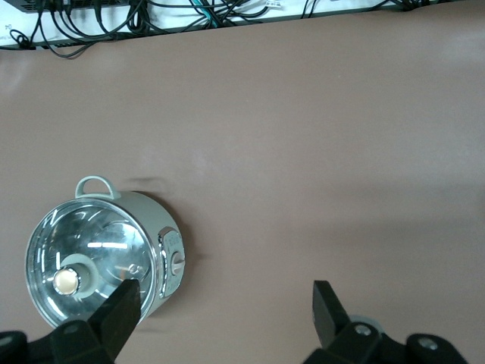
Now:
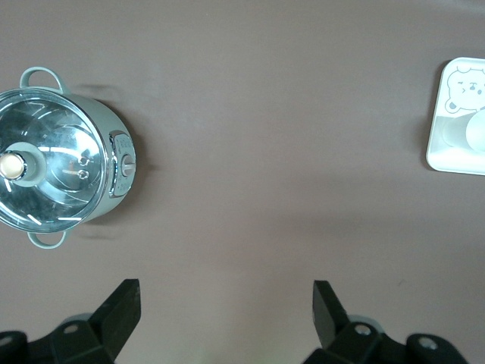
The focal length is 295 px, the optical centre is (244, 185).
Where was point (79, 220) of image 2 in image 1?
hidden
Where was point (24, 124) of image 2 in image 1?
[77, 228]
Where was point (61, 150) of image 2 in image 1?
[112, 245]
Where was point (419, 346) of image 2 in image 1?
on the gripper
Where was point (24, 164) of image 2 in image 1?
[78, 278]
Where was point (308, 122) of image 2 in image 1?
[364, 198]
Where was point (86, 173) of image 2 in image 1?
[137, 267]
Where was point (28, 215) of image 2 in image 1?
hidden
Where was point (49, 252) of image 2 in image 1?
hidden
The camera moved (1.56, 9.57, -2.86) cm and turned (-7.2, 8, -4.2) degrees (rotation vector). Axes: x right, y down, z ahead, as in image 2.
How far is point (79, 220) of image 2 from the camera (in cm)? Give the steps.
Same point in image 1: hidden, so can't triangulate
Estimated depth ≈ 50.4 cm
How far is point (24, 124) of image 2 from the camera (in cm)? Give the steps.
Same point in image 1: (77, 228)
Lens distortion: small
Without the rotation = (77, 228) rotated by (7.2, -8, 4.2) degrees = (18, 178)
Disparity in y = 178 - 124 = 54 px
Pixels from centre = 178 - 185 = -7 px
Depth = (focal length * move down - pixels from centre * move ahead) / disparity = (295 * 9.57 - (-7) * (-2.86)) / 54 = (2823.15 - 20.02) / 54 = 2803.13 / 54 = 51.9 cm
